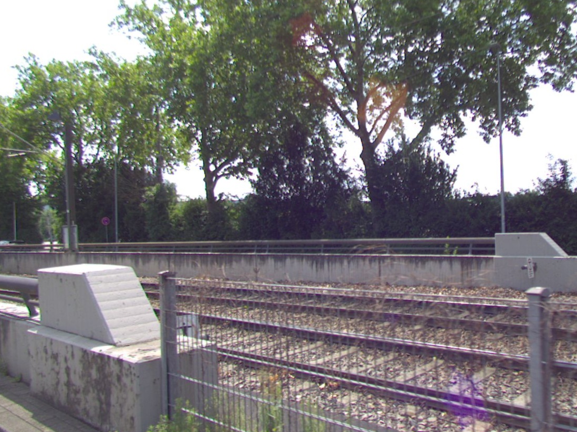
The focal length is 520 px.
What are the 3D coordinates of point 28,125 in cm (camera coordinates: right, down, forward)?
(-2050, -703, 4553)

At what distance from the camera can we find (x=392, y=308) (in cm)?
1045

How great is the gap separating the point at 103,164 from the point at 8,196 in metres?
17.5

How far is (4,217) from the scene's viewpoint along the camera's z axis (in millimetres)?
63688

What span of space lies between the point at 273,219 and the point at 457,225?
12.4 metres

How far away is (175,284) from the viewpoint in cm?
1972

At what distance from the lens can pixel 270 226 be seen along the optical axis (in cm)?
3196

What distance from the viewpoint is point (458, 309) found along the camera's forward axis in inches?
367

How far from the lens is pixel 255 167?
33.2 m

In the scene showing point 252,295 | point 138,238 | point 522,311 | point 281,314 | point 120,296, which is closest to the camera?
point 522,311

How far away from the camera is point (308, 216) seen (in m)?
31.2

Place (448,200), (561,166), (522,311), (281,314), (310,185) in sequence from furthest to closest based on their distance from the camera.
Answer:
(310,185) > (448,200) > (561,166) > (281,314) > (522,311)

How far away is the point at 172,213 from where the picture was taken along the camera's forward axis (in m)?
40.1

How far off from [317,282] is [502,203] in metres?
10.1

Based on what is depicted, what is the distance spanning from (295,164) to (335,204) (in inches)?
146

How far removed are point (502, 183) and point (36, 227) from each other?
5874cm

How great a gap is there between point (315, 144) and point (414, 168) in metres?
10.2

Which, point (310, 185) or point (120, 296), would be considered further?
point (310, 185)

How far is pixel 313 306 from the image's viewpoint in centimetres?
1185

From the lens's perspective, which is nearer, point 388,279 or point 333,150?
point 388,279

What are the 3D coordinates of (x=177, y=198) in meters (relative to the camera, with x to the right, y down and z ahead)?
(-8.42, -1.29, 42.16)

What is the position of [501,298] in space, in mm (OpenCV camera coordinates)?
(4465, 1686, 10487)
